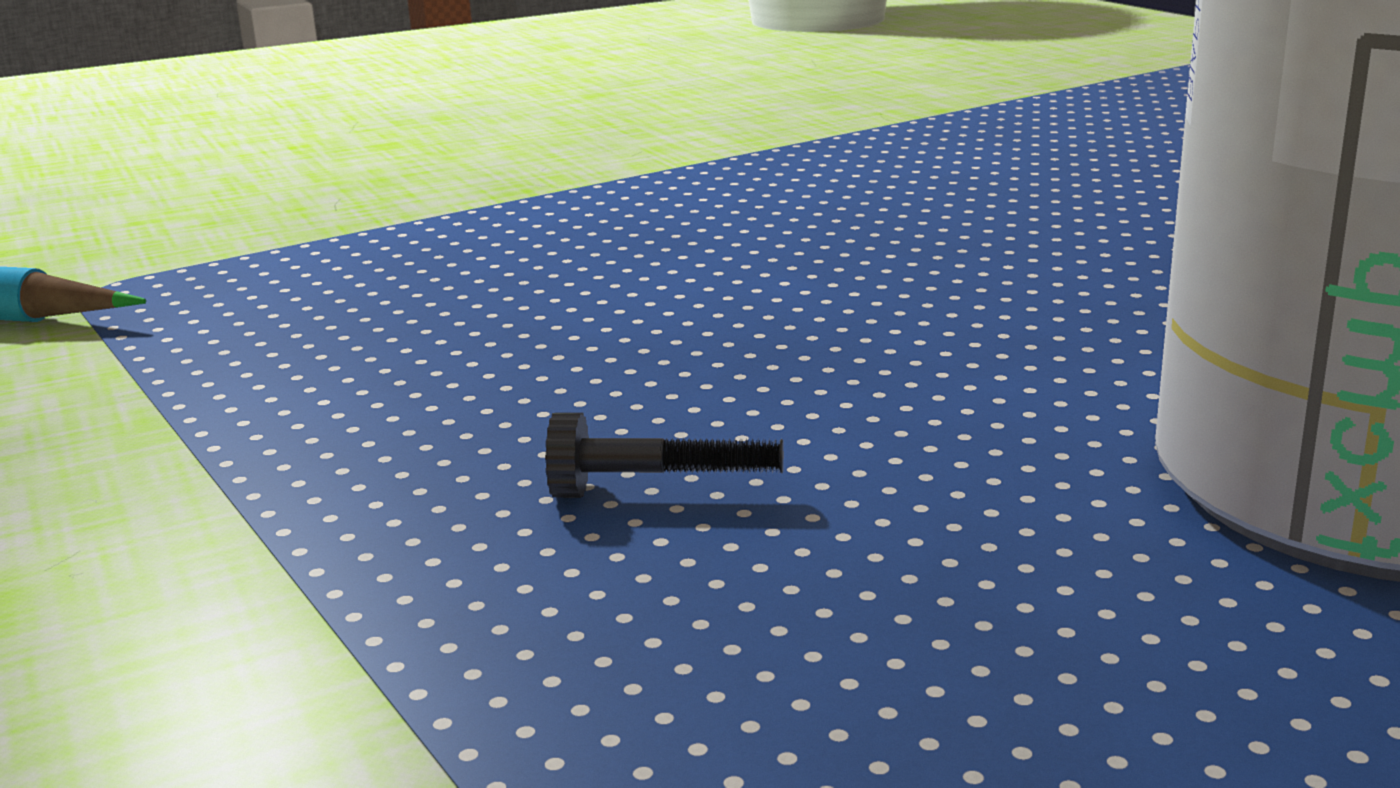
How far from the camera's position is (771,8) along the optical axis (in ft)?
2.17

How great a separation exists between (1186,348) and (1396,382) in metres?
0.04

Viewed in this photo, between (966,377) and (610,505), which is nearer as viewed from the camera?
(610,505)

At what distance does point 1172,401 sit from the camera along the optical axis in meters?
0.24

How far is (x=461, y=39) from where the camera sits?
0.68 metres

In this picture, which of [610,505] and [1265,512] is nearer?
[1265,512]

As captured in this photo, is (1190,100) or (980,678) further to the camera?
(1190,100)

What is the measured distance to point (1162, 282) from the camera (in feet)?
1.10

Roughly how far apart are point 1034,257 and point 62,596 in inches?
9.07

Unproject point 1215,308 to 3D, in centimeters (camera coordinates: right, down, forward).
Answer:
(7.7, -1.3, 21.9)

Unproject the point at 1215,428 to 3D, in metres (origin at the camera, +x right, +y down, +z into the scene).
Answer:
(0.078, 0.005, 0.224)

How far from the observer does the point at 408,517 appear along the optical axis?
24.5 cm

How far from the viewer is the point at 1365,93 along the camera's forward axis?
190 millimetres

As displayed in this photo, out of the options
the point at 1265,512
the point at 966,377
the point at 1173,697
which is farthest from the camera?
the point at 966,377

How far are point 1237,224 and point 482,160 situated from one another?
0.979 ft

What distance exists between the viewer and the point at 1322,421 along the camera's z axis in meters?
0.21

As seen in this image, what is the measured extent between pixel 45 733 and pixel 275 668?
1.19 inches

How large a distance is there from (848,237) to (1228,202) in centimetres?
16.9

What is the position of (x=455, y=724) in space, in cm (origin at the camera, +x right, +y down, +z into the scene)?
(-3.2, 4.3, 19.2)

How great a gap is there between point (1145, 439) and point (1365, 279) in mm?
69

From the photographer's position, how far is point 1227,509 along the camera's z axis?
0.23m

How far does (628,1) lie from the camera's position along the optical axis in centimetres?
367.6

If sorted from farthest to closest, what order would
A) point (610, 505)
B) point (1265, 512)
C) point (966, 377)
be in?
point (966, 377) → point (610, 505) → point (1265, 512)
